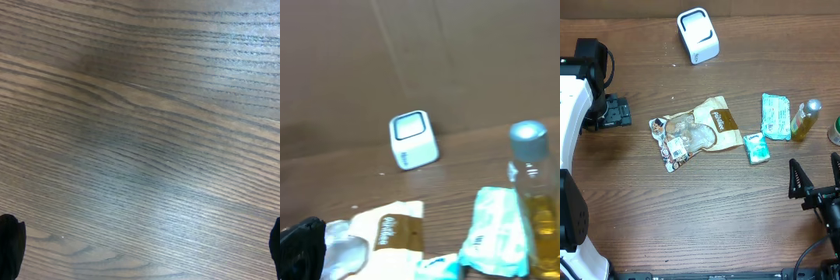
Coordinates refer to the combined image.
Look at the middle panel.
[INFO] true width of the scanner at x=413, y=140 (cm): 9.3
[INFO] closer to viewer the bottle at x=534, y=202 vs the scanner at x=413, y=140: bottle
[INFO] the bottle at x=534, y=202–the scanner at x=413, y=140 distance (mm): 359
